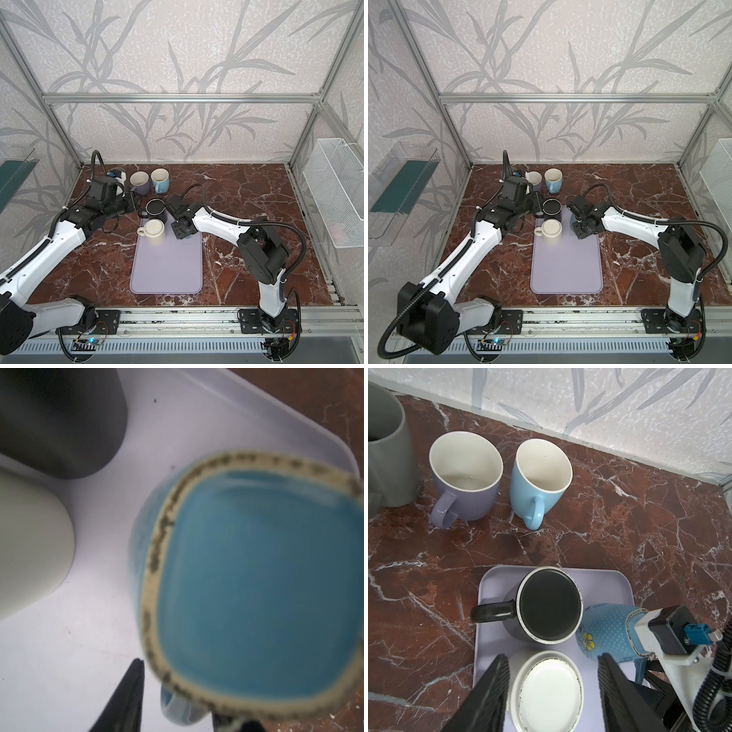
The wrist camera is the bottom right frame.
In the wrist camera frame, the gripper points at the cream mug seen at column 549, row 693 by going down.
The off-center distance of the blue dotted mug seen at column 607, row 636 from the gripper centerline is 0.07m right.
